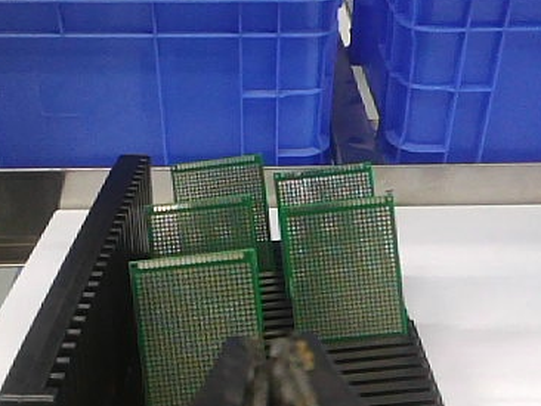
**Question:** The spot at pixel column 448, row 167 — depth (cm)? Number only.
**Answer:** 61.1

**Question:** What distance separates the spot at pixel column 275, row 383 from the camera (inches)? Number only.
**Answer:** 4.4

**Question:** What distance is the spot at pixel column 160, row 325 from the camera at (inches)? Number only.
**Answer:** 13.5

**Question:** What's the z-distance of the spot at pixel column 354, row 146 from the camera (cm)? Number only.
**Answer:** 63.6

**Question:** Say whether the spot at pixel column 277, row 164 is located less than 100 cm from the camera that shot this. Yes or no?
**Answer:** yes

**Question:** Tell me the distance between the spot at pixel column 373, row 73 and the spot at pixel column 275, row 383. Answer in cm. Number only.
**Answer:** 63.0

